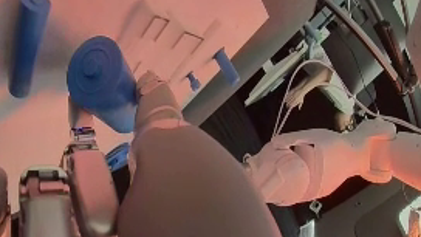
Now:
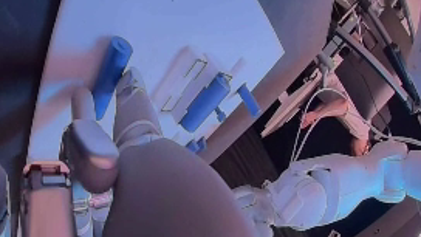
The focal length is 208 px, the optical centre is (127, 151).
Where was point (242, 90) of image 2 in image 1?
[219, 56]
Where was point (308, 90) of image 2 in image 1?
[294, 61]
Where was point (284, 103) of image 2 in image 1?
[268, 72]
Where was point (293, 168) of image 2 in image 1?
[275, 141]
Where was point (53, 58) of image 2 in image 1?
out of view
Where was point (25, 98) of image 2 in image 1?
out of view
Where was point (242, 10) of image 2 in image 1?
out of view
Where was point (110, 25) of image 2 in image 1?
out of view
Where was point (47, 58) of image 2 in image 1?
out of view
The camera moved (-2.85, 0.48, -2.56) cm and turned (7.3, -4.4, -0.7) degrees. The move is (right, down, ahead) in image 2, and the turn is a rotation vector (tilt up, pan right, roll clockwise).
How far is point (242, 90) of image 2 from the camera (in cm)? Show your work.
In image 1: (219, 56)
Lens distortion: too large to triangulate
Estimated depth ≈ 28.0 cm
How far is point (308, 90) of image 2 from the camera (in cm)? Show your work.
In image 1: (294, 61)
Lens distortion: too large to triangulate
Estimated depth ≈ 120.0 cm
